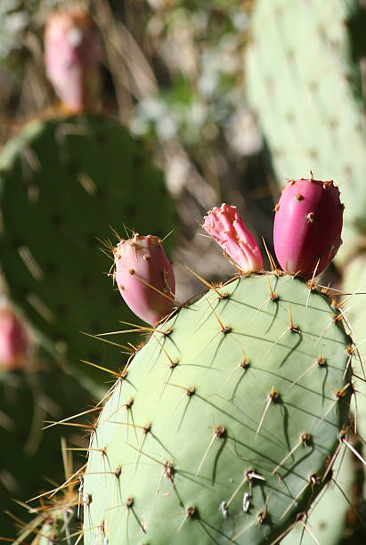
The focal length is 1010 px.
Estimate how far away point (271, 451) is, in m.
0.392
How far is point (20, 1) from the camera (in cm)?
86.0
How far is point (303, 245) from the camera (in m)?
0.413
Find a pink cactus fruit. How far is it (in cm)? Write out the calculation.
Position in the image: (73, 58)
Opposite edges: (67, 9), (79, 111)
Apparent size = sqrt((79 - 67)^2 + (111 - 9)^2) = 103 px
Physical size: about 7.0 cm
Depth = focal length * physical size / apparent size = 1010 * 7.0 / 103 = 68.6 cm
